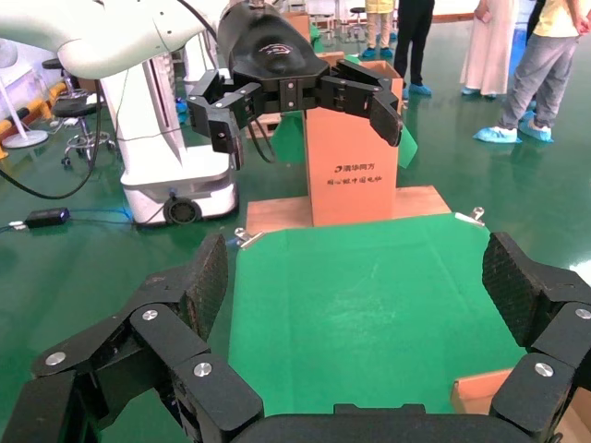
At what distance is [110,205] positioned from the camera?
2659 millimetres

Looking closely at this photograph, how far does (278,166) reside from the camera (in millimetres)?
2788

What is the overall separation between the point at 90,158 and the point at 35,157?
0.523 metres

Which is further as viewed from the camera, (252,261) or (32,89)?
(32,89)

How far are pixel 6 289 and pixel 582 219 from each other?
9.885 ft

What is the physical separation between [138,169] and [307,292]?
1.677 metres

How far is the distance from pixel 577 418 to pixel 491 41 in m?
3.804

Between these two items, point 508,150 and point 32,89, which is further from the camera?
point 32,89

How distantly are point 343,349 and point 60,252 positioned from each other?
82.02 inches

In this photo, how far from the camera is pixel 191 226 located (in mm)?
2380

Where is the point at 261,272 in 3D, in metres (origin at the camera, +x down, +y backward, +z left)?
(0.113, -0.895, 0.072)

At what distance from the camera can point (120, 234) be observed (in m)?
2.371

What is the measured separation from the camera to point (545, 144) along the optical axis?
2854 mm

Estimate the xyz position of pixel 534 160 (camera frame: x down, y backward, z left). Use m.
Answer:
(-0.432, -2.679, -1.676)

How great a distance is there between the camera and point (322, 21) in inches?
216.58

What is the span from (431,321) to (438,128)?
9.336ft

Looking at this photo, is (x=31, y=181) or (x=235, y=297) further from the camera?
(x=31, y=181)

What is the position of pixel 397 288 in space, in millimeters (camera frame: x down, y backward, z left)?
(138, -815, -211)

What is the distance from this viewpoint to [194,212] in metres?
2.311

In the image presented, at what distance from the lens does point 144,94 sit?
198.0cm

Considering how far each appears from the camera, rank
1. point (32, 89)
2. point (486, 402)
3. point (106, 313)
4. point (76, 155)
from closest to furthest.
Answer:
point (486, 402), point (106, 313), point (76, 155), point (32, 89)

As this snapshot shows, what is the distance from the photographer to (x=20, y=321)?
74.14 inches

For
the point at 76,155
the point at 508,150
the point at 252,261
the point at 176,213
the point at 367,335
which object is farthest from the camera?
the point at 76,155
